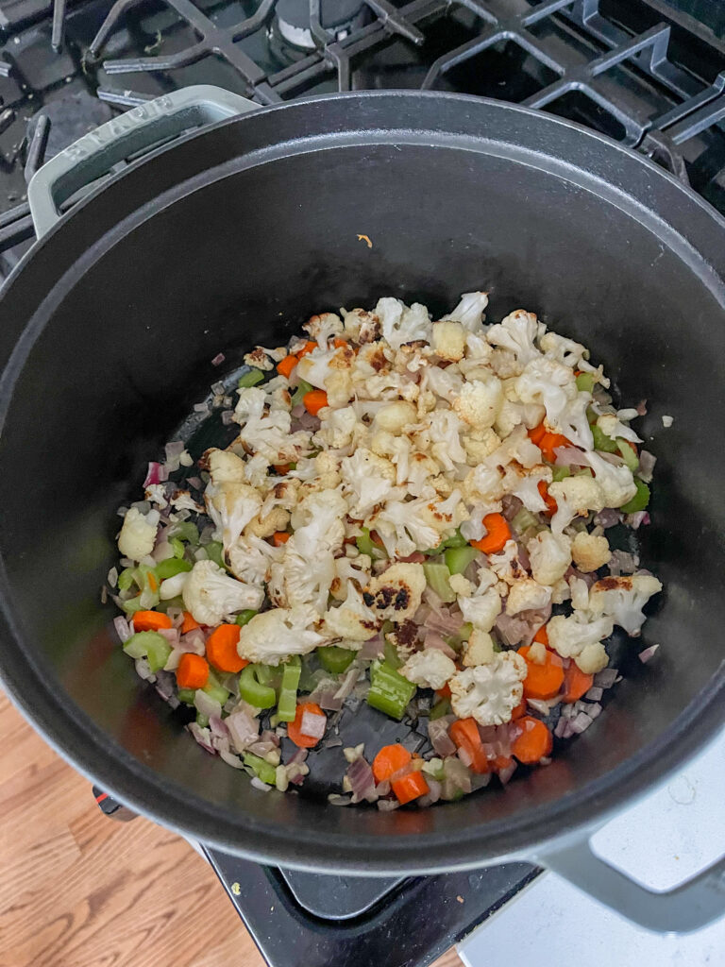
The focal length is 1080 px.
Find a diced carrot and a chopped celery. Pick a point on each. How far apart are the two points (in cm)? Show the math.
Diced carrot: at (470, 742), depth ≈ 44.3 cm
Chopped celery: at (289, 690), depth ≈ 46.2 cm
Offset across the image ≈ 7.8 cm
Depth offset = 46.2 − 44.3 = 1.9 cm
Distance = √(offset across the image² + depth offset²) = √(7.8² + 1.9²) = 8.0 cm
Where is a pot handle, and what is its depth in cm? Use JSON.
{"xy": [125, 144], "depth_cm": 45.3}
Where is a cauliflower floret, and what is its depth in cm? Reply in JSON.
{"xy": [278, 636], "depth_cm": 45.4}
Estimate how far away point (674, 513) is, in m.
0.479
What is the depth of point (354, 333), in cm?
52.7
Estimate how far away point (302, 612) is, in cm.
45.5
